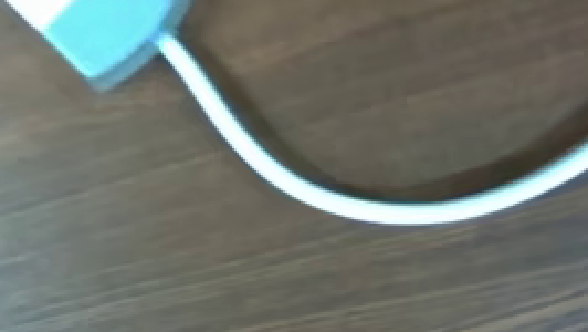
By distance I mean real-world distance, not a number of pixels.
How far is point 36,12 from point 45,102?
0.040 m

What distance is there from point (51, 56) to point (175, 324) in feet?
0.399

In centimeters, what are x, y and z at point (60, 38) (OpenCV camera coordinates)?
(-8.9, -4.9, 26.4)

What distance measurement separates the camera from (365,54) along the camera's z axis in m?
0.294

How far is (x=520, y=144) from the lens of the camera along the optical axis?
0.294 m

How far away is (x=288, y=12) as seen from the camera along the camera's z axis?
0.964 ft

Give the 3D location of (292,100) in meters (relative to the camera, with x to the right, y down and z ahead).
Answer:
(-0.002, -0.026, 0.292)

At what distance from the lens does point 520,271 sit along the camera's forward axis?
0.291 m

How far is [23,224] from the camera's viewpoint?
283mm

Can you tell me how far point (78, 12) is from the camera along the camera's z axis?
0.867 ft

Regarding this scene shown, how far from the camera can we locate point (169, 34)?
0.278 m

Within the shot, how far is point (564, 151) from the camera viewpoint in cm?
29.5

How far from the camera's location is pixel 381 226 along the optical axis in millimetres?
290

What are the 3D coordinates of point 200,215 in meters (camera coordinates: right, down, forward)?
(-0.038, 0.020, 0.287)

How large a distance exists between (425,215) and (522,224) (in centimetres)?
4.0

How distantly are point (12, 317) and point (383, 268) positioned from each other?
0.492ft

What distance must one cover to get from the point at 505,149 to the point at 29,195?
0.188 m
